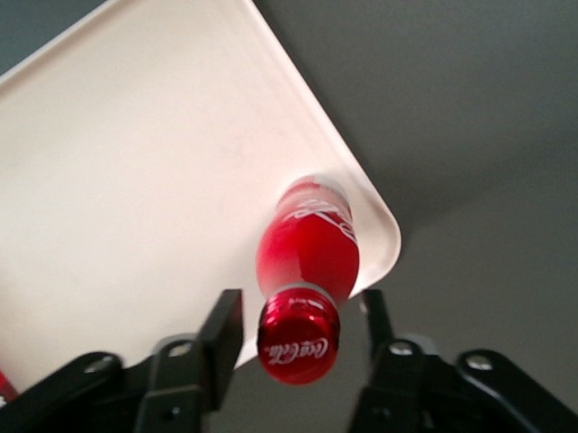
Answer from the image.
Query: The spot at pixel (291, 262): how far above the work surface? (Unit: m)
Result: 0.138
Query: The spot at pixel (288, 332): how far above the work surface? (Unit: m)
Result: 0.178
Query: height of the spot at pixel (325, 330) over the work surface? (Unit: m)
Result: 0.177
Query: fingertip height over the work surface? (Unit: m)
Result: 0.164
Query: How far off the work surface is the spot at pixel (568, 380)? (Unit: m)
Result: 0.000
